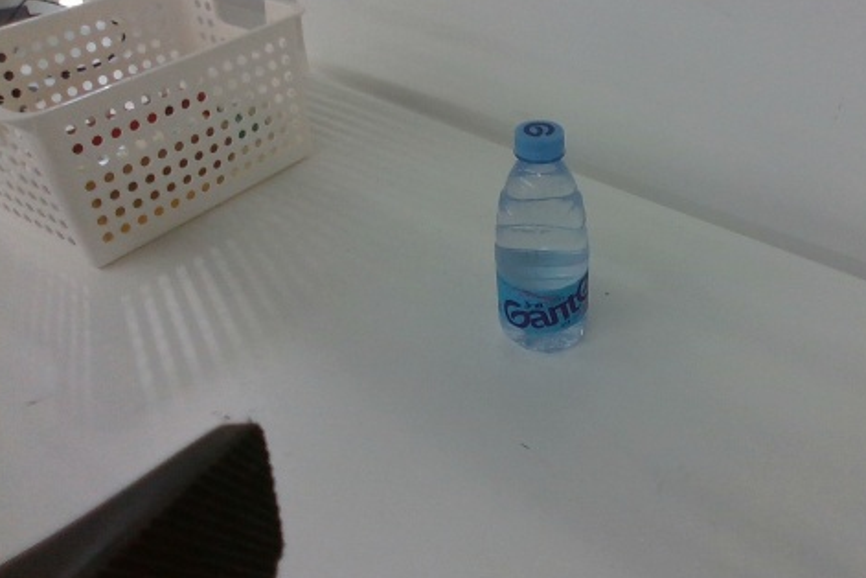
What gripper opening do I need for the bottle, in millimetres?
I'd put it at 60 millimeters.
